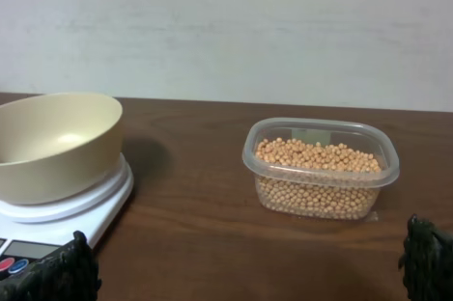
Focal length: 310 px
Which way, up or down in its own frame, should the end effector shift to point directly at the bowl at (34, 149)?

Down

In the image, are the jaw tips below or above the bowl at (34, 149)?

Below

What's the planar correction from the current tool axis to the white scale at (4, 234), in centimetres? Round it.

23 centimetres to the left; 13 centimetres down

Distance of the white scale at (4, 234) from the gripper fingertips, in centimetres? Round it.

~31 centimetres

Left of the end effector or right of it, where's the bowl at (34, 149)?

Left

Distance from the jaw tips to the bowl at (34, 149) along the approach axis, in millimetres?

~279 millimetres

